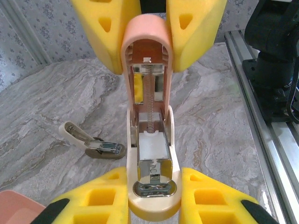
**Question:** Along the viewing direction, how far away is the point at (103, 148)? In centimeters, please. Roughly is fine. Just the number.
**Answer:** 30

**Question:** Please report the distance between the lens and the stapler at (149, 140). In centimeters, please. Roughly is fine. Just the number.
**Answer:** 8

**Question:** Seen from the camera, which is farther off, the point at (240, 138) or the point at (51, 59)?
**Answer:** point at (51, 59)

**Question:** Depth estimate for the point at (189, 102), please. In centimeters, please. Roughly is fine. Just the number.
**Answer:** 38

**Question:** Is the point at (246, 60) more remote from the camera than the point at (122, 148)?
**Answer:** Yes

